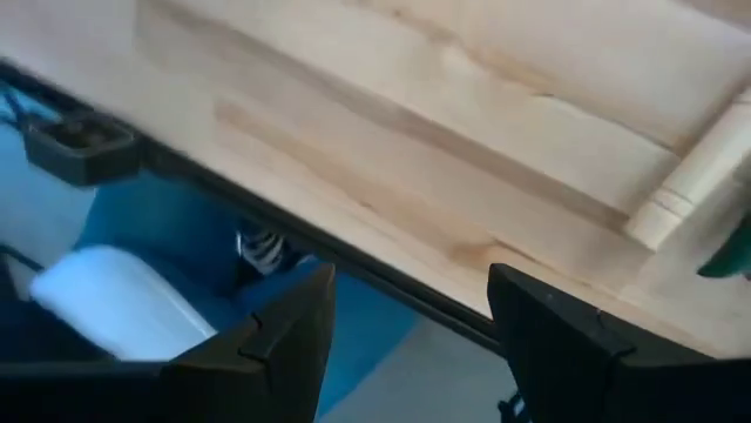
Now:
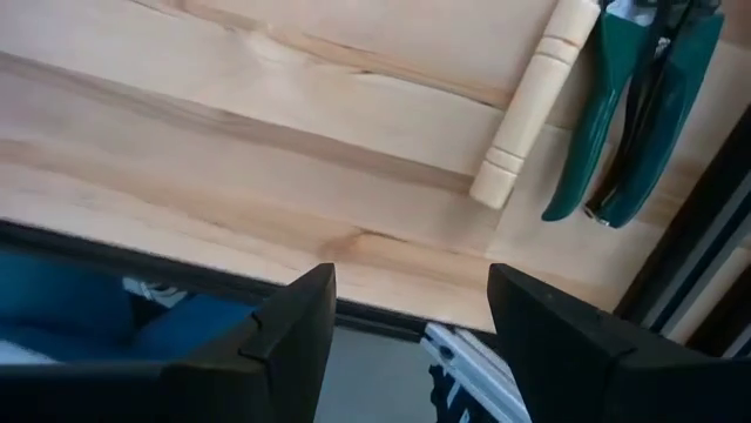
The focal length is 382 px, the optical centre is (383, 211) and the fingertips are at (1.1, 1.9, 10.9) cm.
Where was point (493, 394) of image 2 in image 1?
out of view
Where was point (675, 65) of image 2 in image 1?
out of view
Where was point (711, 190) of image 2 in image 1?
out of view
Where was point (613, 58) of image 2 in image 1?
out of view
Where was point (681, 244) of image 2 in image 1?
out of view
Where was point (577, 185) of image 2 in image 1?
[749, 247]
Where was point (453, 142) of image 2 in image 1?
[614, 176]
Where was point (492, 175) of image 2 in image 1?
[655, 216]
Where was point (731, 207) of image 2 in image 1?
out of view
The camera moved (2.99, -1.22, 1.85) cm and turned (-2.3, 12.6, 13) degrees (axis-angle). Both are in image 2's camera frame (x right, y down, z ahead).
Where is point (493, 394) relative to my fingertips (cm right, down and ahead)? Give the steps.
In image 1: out of view, so can't triangulate
Depth ≈ 21.5 cm
Right of the camera = (x - centre x) * depth / focal length = (493 - 383) * 21.5 / 382 = 6.2 cm
Down from the camera = (y - centre y) * depth / focal length = (394 - 211) * 21.5 / 382 = 10.3 cm
From the fingertips = (right, down, depth) - fingertips = (6.2, 10.3, 21.5) - (1.1, 1.9, 10.9) = (5.1, 8.4, 10.6) cm
Between the fingers? no
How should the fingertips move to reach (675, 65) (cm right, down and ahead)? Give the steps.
In image 1: out of view, so can't triangulate
Depth ≈ 15.9 cm
Right of the camera ≈ 12.3 cm
Down from the camera ≈ -6.2 cm
From the fingertips = (right, down, depth) - fingertips = (12.3, -6.2, 15.9) - (1.1, 1.9, 10.9) = (11.2, -8.1, 5.0) cm
Between the fingers? no
